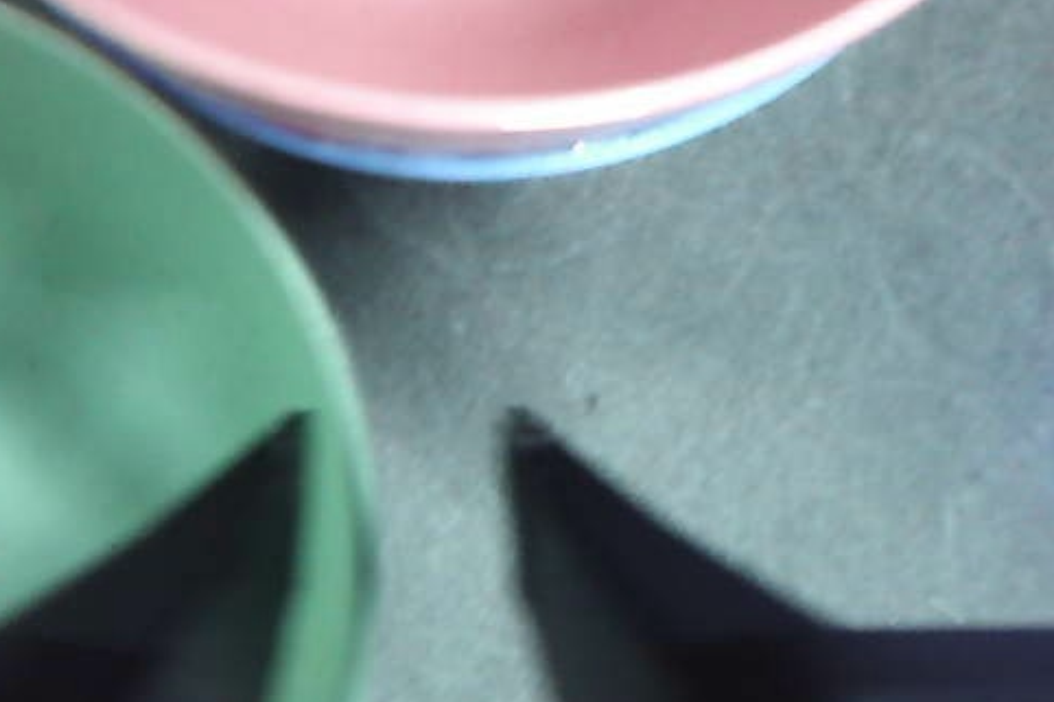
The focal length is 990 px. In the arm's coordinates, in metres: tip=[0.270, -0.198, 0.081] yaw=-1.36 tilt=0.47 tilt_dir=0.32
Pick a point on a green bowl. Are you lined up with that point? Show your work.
Green bowl: pixel (1, 316)
Going straight down, the gripper lands at: (437, 432)
Offset right in the image ≈ -0.084 m
Offset up in the image ≈ 0.024 m
Image right, in the arm's axes = (cos(yaw), sin(yaw)) = (cos(-1.36), sin(-1.36)) = (0.209, -0.978)
Image up, in the arm's axes = (-sin(yaw), cos(yaw)) = (0.978, 0.209)
Move = offset right * image right + offset up * image up = -0.084 * (0.209, -0.978) + 0.024 * (0.978, 0.209) = (0.006, 0.087) m
Target = tip + move = (0.270, -0.198) + (0.006, 0.087) = (0.276, -0.111) m
Distance to move = sqrt(0.006^2 + 0.087^2) = 0.087 m
Lined up (within 0.02 m)? 0.087 >= 0.02, so no
